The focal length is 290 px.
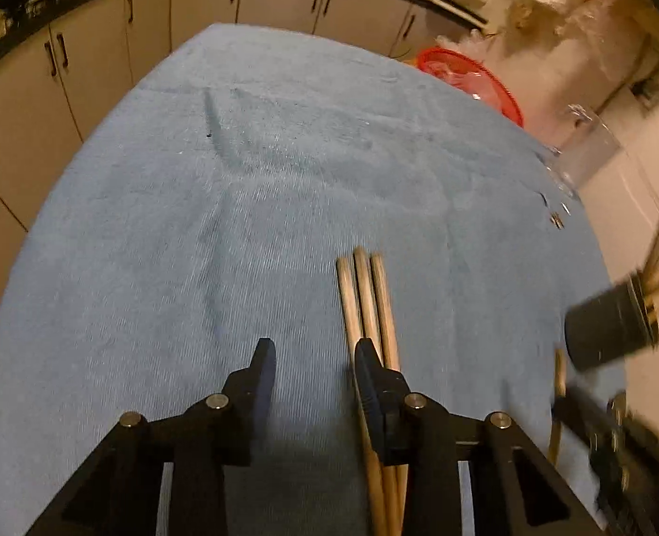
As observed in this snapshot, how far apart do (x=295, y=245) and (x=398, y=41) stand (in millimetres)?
1345

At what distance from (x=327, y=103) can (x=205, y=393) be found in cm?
26.1

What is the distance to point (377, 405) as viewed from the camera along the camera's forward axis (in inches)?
3.28

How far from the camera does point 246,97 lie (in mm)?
223

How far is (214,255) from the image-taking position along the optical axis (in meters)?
0.15

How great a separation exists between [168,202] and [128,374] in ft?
0.34

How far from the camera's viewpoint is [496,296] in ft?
0.67

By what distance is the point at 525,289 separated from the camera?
0.22m

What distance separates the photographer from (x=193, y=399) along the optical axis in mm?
118

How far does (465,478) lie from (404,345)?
0.10m

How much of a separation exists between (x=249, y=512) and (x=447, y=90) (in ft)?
1.75

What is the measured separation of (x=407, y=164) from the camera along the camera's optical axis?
238 millimetres

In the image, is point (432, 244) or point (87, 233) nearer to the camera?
point (87, 233)

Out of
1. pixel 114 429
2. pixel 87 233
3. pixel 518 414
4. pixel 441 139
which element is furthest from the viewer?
pixel 441 139

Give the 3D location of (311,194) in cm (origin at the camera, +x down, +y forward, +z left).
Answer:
(-4.9, 19.1, 1.1)

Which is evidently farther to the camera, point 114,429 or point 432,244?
point 432,244

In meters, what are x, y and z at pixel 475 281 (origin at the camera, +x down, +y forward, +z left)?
(0.010, 0.203, -0.113)

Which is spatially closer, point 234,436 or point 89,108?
point 234,436

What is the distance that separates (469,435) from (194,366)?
0.402 feet

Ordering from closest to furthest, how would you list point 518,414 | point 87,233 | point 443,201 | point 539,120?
point 87,233
point 518,414
point 443,201
point 539,120

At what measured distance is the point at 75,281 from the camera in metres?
0.12

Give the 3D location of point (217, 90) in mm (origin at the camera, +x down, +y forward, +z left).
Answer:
(-167, 219, 101)

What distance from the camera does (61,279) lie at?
11.6cm
